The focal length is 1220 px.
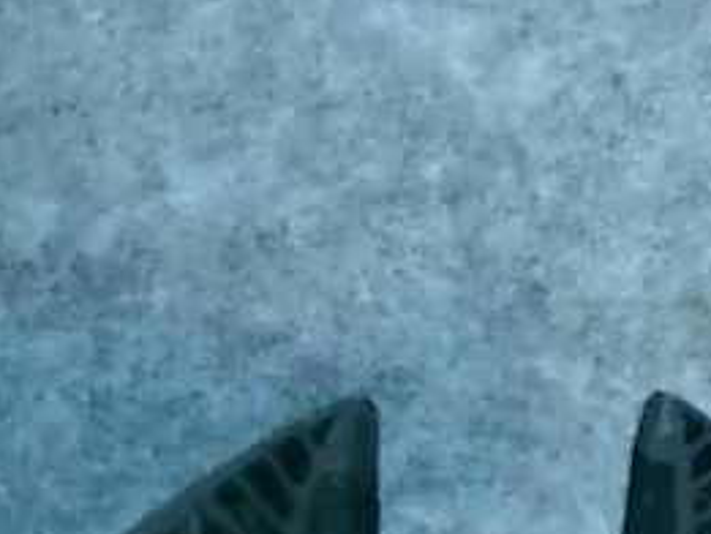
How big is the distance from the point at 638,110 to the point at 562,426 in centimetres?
4.0

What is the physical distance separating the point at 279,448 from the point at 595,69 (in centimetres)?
6.4

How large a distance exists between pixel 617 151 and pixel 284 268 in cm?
4.3

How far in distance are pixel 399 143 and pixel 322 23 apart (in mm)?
18

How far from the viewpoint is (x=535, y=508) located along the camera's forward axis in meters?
0.14

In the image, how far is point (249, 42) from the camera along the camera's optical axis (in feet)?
0.50

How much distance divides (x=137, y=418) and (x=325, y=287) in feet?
0.09

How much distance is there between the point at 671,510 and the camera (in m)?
0.11

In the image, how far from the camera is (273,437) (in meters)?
0.12

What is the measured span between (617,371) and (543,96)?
0.114ft

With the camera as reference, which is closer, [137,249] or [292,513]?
[292,513]

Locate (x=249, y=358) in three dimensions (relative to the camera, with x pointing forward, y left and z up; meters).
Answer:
(0.147, 0.012, -0.011)

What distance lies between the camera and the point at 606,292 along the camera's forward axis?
0.476 ft

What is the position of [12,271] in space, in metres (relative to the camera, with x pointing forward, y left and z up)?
(0.150, 0.041, 0.000)

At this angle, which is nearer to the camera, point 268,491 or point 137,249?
point 268,491

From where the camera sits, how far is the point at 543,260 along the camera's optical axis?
14.6 cm

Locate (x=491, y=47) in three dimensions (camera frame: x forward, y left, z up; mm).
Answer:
(151, -17, 27)

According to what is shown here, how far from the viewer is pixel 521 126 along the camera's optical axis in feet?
0.49

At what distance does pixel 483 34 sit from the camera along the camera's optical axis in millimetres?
151

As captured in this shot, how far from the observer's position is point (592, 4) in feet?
0.50

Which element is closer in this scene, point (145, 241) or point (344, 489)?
point (344, 489)
